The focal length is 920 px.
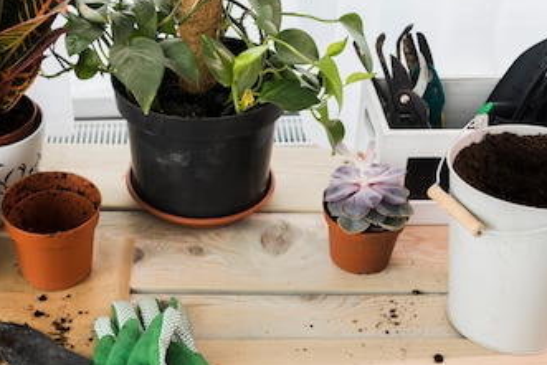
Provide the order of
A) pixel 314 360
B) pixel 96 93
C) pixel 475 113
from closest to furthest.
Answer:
pixel 314 360, pixel 475 113, pixel 96 93

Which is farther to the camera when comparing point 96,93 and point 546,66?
point 96,93

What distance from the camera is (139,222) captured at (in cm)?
122

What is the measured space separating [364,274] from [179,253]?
0.23 meters

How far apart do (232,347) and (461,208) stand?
29cm

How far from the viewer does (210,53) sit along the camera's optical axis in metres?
1.08

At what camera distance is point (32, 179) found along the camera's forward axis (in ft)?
3.62

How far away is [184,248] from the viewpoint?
3.87 feet

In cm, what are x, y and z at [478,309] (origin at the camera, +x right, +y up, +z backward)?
(23, -14, -105)

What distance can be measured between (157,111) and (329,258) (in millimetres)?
287

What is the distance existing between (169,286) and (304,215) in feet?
0.78

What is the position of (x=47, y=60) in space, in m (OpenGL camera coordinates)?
(-0.41, 0.22, -1.63)

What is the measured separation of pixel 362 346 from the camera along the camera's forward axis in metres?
1.05

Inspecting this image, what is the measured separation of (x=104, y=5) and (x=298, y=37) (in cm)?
25

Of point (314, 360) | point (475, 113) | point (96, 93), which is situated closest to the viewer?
point (314, 360)

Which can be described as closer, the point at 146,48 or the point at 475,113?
the point at 146,48

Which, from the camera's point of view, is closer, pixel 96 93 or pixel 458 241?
pixel 458 241

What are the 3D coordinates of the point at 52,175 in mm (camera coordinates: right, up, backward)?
(-271, 8, -1108)

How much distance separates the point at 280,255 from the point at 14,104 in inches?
15.5

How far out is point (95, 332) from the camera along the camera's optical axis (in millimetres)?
1029

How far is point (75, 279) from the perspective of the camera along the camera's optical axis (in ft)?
3.60

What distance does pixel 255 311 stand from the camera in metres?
1.09

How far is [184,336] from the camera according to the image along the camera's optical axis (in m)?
1.02
